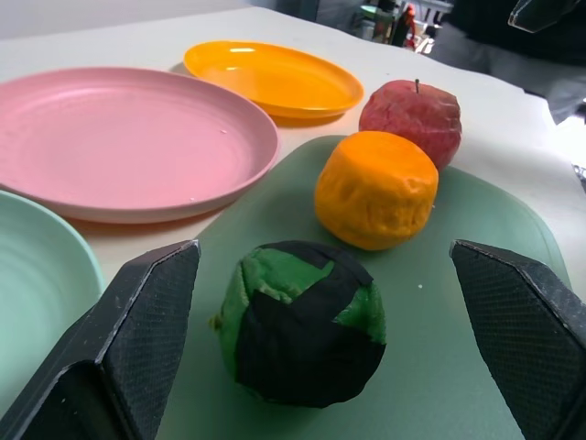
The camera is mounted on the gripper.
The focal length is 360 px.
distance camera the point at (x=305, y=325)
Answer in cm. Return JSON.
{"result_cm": 10.7}
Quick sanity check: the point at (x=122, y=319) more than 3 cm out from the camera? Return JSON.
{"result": true}
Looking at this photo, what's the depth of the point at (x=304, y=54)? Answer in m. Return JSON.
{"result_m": 0.477}
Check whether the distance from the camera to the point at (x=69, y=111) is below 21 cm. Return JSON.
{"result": false}
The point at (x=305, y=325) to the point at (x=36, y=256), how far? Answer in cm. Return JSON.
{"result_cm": 13.4}
